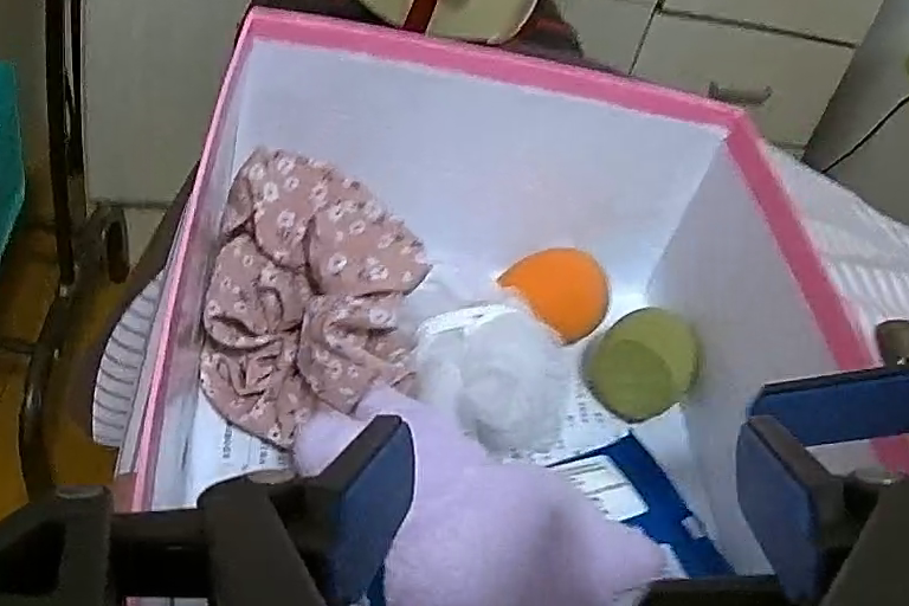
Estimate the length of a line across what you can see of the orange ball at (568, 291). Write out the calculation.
Physical size: about 4.0 cm
Edge pixels: (528, 256), (601, 320)
Size in the image = sqrt((601 - 528)^2 + (320 - 256)^2) = 97 px
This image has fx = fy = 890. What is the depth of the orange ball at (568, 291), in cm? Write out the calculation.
Depth = focal length * physical size / size in the image = 890 * 4.0 / 97 = 36.7 cm
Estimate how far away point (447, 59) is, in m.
0.325
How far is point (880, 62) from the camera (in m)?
1.222
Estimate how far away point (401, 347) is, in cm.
29.7
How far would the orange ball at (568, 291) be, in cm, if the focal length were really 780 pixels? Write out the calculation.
Depth = focal length * physical size / size in the image = 780 * 4.0 / 97 = 32.2 cm
